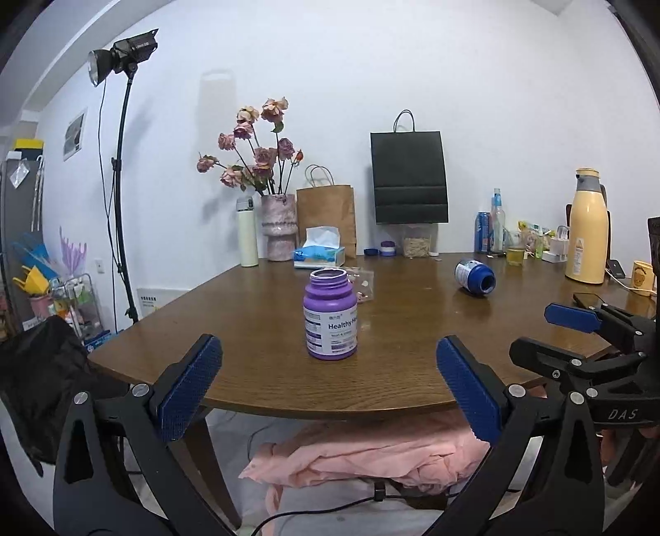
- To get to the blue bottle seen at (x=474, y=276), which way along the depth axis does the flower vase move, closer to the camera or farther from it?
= closer
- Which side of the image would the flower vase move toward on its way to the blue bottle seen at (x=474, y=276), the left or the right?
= right
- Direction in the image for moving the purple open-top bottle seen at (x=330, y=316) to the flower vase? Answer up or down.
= up
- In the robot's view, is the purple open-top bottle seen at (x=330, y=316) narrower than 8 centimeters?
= Yep
